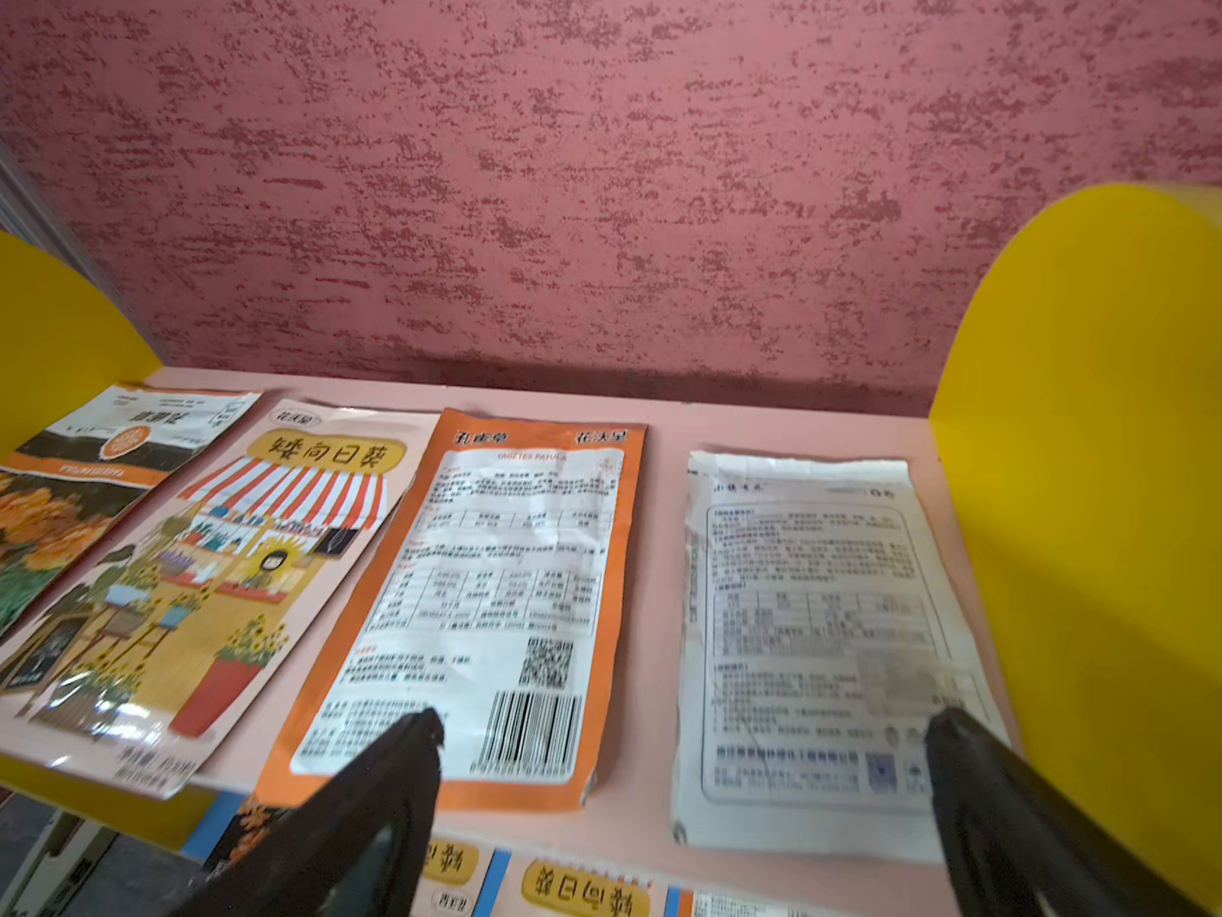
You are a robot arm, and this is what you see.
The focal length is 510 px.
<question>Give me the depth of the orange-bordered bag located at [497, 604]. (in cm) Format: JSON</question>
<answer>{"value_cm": 19.9}</answer>
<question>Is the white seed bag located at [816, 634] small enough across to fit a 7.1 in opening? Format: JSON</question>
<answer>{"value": true}</answer>
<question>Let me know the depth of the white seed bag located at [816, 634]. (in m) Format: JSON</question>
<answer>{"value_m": 0.188}</answer>
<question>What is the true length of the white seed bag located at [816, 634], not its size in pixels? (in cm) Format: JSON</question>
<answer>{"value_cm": 15.0}</answer>
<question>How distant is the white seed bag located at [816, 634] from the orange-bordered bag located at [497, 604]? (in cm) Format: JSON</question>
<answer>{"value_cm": 12.1}</answer>
